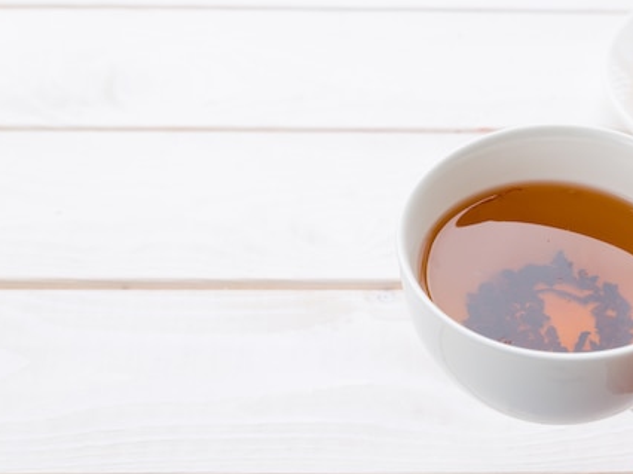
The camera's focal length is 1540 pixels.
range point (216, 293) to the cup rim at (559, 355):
8 inches.
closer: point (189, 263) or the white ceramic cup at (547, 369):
The white ceramic cup at (547, 369).
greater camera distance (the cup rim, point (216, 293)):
Point (216, 293).
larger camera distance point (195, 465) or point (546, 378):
Point (195, 465).
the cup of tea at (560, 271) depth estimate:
20 inches.
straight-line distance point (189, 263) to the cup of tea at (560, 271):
7 inches.
